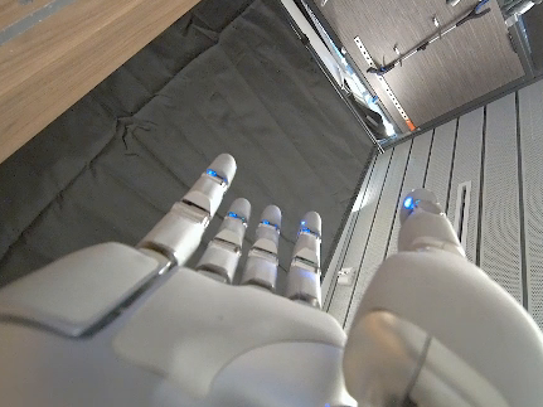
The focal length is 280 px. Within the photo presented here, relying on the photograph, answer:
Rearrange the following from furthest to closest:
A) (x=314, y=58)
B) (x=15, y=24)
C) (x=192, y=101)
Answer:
(x=314, y=58) → (x=192, y=101) → (x=15, y=24)

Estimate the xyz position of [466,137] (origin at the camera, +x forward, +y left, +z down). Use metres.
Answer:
(2.000, -1.517, -0.470)

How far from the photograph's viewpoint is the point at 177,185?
0.789 meters

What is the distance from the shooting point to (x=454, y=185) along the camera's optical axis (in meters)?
1.808

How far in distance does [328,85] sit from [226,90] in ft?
1.750

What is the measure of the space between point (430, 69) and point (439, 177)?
788 millimetres

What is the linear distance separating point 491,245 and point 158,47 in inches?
66.61

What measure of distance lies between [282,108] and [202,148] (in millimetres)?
370

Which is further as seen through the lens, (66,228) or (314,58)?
(314,58)

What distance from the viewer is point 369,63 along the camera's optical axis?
2.190 metres

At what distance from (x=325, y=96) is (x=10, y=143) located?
3.370 ft

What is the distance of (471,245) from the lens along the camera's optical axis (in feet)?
4.735

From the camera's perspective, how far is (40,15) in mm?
364

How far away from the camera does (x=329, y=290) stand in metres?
2.059

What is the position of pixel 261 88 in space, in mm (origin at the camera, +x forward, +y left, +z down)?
(1013, 26, -369)

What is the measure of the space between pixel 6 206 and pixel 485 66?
104.63 inches

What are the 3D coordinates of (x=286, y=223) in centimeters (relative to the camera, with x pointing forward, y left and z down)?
(100.4, -6.1, 6.9)

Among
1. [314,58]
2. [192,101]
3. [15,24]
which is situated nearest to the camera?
[15,24]

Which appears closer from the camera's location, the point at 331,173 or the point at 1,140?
the point at 1,140

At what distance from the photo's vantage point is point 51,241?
0.615 meters

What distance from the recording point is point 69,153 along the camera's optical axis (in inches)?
25.67

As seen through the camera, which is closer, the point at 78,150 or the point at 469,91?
the point at 78,150

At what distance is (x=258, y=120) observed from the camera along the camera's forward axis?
0.992 meters
